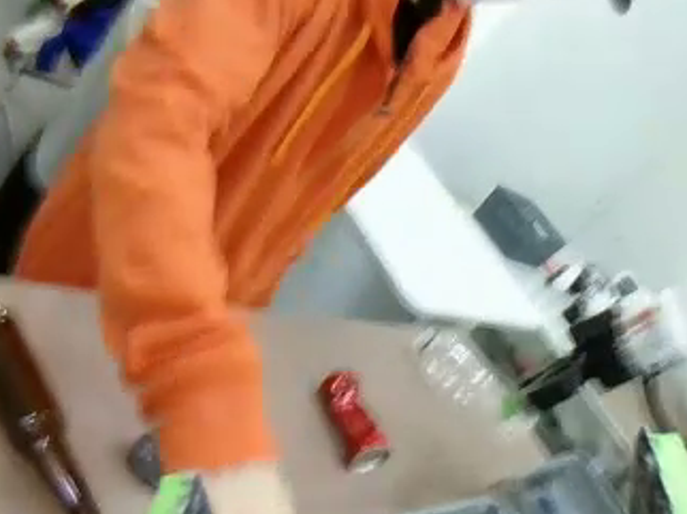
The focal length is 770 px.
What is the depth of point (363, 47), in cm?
73.9
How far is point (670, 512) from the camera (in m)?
0.11
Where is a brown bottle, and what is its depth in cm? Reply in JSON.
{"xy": [22, 399], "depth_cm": 56.8}
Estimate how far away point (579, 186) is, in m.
3.39
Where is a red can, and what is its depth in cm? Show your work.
Position in the image: (363, 438)
Edges: (335, 372), (371, 468)
Apparent size = √((371 - 335)² + (468 - 372)²) = 103 px
Actual size ≈ 12.8 cm
Depth = focal length × actual size / apparent size = 770 × 12.8 / 103 = 95.7 cm
